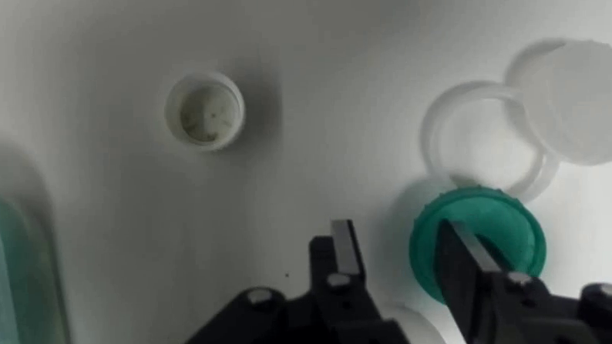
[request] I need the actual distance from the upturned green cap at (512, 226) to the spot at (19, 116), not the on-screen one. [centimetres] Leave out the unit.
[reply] 17.6
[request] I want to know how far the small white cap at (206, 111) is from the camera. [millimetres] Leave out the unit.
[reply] 186
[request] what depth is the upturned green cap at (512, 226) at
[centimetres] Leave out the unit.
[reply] 17.3
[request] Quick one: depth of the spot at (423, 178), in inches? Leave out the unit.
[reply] 7.1
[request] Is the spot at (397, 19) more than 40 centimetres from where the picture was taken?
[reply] no
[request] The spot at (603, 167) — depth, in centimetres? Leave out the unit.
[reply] 17.9
